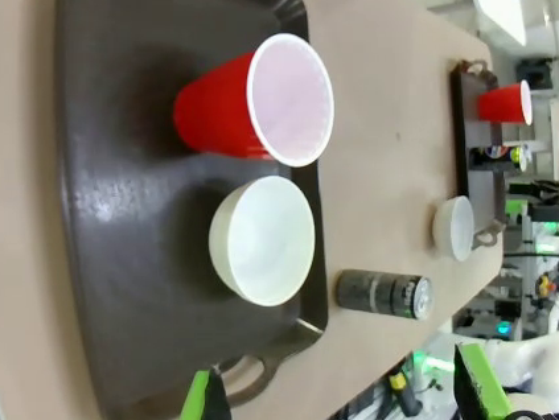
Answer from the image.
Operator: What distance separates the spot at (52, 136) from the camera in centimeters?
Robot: about 33.2 centimeters
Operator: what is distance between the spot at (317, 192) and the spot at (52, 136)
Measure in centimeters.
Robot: about 28.4 centimeters
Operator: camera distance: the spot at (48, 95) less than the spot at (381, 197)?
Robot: yes
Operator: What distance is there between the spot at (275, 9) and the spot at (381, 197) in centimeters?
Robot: about 31.9 centimeters
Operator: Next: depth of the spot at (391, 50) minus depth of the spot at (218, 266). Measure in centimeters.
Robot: about 31.6 centimeters
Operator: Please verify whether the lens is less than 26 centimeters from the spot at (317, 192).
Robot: no
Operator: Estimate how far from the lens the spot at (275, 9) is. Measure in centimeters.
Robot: about 50.1 centimeters
